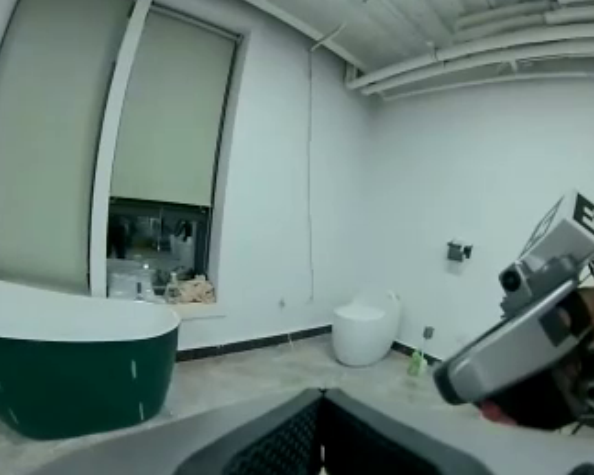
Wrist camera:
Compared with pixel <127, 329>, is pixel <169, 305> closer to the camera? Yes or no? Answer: No.
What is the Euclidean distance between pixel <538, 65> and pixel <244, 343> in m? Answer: 3.24 meters.
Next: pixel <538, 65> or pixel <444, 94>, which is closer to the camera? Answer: Pixel <538, 65>.
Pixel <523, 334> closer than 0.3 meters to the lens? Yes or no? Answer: Yes.
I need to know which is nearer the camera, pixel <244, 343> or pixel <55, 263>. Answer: Pixel <55, 263>.
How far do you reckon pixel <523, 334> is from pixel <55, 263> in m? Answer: 2.16 meters.
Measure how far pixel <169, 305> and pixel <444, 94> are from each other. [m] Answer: 2.87 meters.
